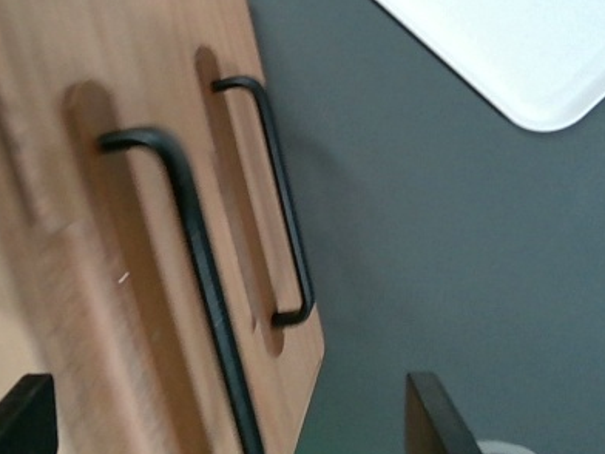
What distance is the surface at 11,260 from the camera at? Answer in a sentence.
I'd say 18.3 centimetres.
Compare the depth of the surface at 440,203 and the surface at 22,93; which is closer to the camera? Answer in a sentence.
The surface at 22,93 is in front.
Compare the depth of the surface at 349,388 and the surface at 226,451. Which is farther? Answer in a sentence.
The farther one is the surface at 349,388.
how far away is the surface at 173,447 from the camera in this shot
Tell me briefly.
25.5 centimetres, roughly.
